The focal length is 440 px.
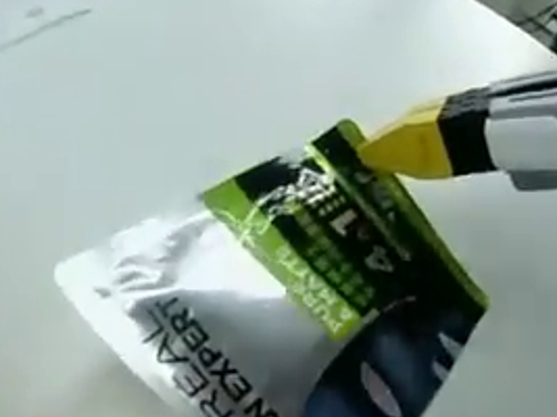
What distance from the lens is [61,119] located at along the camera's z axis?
0.231 meters

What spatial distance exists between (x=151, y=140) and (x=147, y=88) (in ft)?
0.160

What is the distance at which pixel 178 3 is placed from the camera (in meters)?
0.340

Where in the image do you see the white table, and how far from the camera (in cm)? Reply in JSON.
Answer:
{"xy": [126, 32], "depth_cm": 29.9}

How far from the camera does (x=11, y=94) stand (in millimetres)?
242

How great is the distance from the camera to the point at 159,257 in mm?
137

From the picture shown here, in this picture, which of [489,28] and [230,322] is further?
[489,28]

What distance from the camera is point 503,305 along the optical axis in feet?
0.650

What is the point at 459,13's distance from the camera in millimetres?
453

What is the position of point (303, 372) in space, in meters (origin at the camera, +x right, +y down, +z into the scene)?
(0.008, 0.051, 0.133)

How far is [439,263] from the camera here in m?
0.187

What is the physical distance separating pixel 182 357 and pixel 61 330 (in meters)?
0.067

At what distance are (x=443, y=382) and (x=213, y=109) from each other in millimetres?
187

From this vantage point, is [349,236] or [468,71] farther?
[468,71]

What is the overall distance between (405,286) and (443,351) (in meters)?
0.032

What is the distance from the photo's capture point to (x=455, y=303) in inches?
7.12

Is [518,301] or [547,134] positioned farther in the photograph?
[518,301]

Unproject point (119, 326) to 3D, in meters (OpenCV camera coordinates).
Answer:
(-0.046, 0.032, 0.117)
